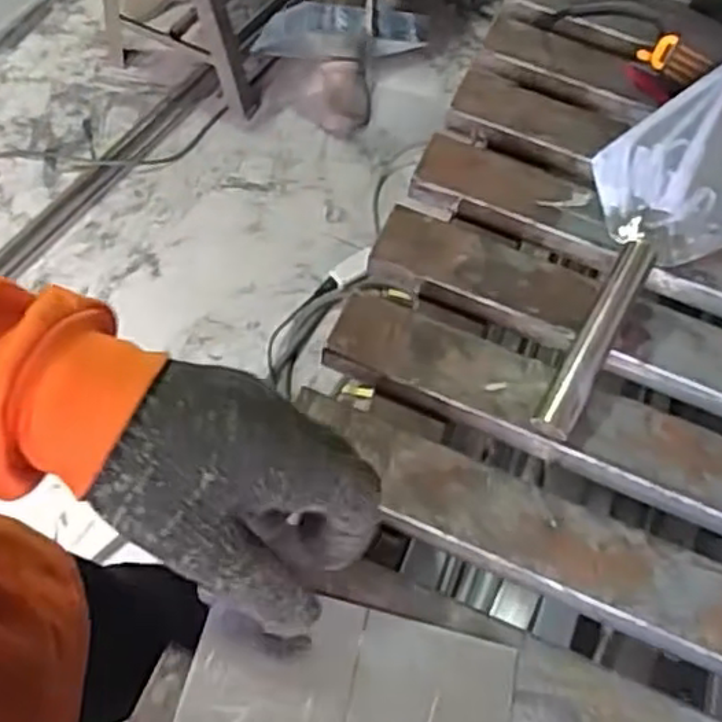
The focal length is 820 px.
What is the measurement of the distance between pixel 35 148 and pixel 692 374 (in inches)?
60.19

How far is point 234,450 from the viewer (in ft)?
1.131

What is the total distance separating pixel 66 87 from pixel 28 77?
0.085 meters

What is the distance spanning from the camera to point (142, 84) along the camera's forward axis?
178.9 cm

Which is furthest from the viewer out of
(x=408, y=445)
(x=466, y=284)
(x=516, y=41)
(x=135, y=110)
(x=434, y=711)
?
(x=135, y=110)

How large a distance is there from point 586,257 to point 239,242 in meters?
1.161

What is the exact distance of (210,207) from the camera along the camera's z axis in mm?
1655

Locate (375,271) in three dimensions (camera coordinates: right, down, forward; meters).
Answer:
(0.010, -0.061, 0.540)

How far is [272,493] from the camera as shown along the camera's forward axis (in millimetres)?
356

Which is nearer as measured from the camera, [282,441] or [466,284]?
[282,441]

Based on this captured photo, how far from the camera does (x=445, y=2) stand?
80.14 inches

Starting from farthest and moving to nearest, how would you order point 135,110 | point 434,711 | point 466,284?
point 135,110 → point 466,284 → point 434,711

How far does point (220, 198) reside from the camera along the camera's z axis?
1659mm

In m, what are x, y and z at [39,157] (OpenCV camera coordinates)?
(-0.667, -0.425, 1.663)

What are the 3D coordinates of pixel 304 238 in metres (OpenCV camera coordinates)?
(-0.116, -0.253, 1.643)

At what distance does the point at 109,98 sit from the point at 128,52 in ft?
0.461

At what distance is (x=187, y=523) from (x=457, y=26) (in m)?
1.906

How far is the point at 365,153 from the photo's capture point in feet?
5.914

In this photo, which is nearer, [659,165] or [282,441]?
[282,441]

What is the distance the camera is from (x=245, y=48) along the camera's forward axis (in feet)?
5.842

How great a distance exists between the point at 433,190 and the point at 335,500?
277 mm

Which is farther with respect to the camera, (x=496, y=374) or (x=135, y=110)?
(x=135, y=110)

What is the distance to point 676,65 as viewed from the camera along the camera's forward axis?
588mm
